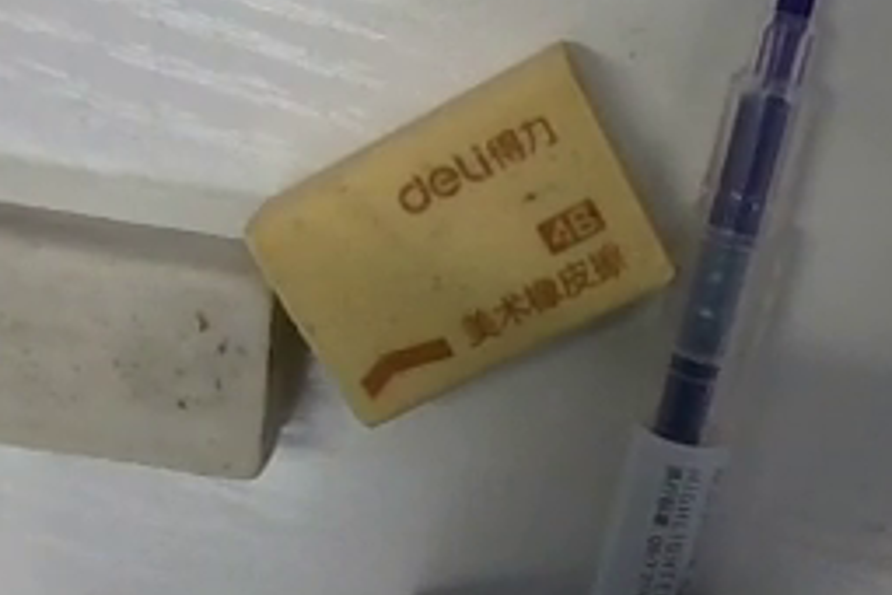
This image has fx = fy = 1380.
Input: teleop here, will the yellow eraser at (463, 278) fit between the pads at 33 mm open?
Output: Yes
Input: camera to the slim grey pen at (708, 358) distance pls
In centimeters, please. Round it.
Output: Close to 13 cm.
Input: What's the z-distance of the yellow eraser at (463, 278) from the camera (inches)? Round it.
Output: 5 in or so.
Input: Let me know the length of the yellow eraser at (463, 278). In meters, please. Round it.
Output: 0.03 m or so.
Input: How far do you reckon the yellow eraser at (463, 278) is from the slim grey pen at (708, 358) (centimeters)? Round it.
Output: Straight line: 3 cm.
